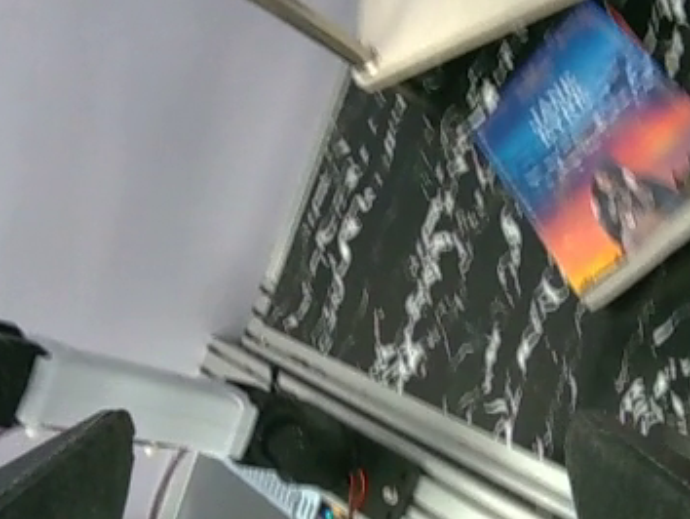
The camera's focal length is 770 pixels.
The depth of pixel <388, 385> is 74 centimetres.
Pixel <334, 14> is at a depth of 100 centimetres.
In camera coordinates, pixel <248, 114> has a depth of 96 centimetres.
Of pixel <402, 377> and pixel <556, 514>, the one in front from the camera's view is pixel <556, 514>.
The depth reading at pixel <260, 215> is 100 centimetres.
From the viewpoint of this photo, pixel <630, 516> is 11 centimetres away.
